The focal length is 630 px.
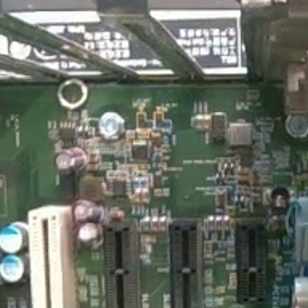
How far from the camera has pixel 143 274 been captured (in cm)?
20.3

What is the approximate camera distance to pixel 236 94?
196 mm

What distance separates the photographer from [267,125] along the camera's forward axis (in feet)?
0.641

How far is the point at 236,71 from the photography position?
185 millimetres

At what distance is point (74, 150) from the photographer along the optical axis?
0.668ft

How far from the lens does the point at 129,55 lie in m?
0.164

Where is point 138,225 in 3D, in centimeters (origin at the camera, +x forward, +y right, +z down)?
(20.3, -0.4, 2.3)

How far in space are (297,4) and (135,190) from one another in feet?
0.396

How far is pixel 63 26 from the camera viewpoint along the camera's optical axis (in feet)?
0.370

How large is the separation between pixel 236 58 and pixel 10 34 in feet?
0.231

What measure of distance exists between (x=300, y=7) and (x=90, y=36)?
0.052 meters

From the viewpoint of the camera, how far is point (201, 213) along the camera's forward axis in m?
0.200

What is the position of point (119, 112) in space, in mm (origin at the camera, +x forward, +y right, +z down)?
(203, -10, -12)

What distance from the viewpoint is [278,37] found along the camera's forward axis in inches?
4.37

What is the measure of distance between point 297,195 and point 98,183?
0.204 ft

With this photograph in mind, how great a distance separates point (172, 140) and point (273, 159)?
0.105 feet

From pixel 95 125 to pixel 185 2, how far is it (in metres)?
0.114

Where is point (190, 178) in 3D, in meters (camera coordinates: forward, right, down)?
(0.200, 0.012, 0.008)
